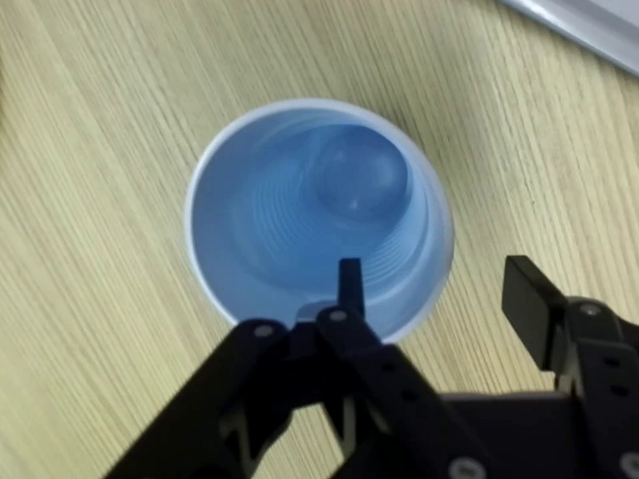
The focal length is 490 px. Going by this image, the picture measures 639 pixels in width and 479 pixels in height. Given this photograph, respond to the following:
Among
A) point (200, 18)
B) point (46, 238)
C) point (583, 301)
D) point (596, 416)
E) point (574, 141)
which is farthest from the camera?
point (46, 238)

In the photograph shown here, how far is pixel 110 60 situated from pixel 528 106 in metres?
0.228

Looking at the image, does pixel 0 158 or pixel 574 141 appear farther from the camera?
pixel 0 158

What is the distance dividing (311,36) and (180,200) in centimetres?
12.0

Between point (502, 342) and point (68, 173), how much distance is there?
27.8 cm

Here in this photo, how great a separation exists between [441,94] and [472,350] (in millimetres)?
147

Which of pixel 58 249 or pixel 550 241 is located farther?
pixel 58 249

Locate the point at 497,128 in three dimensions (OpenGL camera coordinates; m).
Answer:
(0.092, 0.058, -0.247)

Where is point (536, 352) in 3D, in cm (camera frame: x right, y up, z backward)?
(6.3, -3.3, -13.8)

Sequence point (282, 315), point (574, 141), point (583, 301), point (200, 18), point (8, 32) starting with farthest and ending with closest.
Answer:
point (8, 32), point (200, 18), point (574, 141), point (282, 315), point (583, 301)

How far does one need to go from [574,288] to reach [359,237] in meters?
0.122

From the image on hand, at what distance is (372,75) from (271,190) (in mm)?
85

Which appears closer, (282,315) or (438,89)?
(282,315)

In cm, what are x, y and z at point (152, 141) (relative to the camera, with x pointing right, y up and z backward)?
(-9.7, 5.7, -28.9)

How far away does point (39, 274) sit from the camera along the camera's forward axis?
0.328m

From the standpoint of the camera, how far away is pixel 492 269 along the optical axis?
0.878ft

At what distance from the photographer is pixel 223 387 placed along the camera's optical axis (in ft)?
0.326

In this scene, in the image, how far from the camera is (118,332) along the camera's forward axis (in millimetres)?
329

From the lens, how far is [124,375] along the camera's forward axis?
337 mm

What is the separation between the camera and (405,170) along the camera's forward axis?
0.820ft

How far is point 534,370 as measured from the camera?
0.277 metres

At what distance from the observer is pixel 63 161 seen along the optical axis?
30.4 cm

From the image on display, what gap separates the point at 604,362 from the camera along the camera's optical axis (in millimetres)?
96
